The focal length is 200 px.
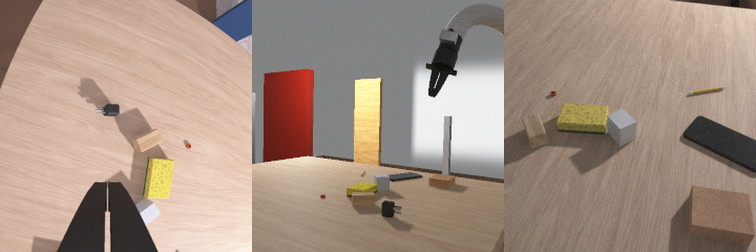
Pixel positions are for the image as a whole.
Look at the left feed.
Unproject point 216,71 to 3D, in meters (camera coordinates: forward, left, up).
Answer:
(0.592, -0.300, 0.174)

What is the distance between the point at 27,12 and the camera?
3.663ft

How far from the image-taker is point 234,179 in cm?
59.5

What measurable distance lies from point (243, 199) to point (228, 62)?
0.49 meters

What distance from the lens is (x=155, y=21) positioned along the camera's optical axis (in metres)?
0.52

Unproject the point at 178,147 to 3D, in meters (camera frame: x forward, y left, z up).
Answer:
(0.515, -0.140, -0.058)

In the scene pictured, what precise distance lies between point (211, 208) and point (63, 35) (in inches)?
25.24

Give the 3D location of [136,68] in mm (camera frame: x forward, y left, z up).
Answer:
(486, -28, 142)

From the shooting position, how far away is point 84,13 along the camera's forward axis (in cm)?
44.6

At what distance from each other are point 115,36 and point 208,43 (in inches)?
13.03

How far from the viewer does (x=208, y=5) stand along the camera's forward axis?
1.76 meters

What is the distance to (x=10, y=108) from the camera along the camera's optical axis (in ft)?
1.23

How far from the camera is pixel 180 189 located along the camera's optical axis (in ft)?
1.68

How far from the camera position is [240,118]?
2.037ft

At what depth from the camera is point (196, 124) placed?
541 mm
